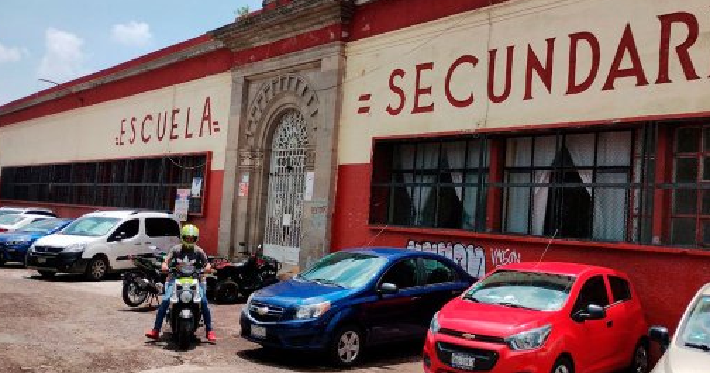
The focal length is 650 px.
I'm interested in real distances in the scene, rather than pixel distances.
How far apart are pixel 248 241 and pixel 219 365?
10.0 m

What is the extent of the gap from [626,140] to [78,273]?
12442 millimetres

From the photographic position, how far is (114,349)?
861 cm

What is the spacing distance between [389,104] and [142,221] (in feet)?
23.7

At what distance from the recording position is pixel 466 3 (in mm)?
12904

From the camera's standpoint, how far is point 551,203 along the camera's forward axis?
1132 cm

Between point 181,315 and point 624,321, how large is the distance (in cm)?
583

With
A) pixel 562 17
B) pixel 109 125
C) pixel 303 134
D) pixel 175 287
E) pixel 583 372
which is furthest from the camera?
pixel 109 125

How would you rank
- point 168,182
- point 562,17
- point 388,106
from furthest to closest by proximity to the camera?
point 168,182, point 388,106, point 562,17

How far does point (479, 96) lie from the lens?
12.4 metres

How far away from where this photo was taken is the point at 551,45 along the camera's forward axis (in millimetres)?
11273

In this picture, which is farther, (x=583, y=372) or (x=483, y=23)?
(x=483, y=23)

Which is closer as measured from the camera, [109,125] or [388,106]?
[388,106]

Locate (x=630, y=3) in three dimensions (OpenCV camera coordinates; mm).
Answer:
(4379, -2913, 10229)

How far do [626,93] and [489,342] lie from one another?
212 inches

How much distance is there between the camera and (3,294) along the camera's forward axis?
1277cm

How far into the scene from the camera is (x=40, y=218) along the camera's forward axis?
72.1 ft

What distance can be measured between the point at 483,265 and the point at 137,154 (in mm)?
16340

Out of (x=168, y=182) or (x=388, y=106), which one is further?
(x=168, y=182)

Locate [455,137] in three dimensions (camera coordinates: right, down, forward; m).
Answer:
(2.03, -0.99, 13.05)

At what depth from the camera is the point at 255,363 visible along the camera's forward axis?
8.42m

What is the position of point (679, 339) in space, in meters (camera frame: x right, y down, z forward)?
(2.95, 1.39, 5.80)

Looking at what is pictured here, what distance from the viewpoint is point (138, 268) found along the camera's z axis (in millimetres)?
12375
